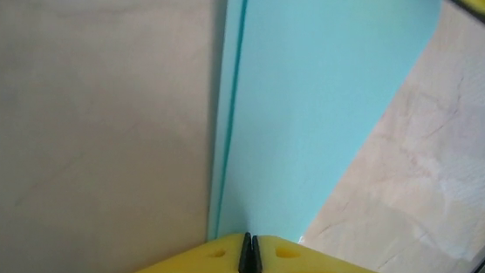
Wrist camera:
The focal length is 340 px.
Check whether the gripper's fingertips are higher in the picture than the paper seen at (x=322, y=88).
No.

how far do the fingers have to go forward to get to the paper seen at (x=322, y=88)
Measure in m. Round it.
That'd be 0.03 m.

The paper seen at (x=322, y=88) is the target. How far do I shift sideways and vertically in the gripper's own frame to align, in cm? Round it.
Move the gripper 2 cm to the right and 4 cm up.

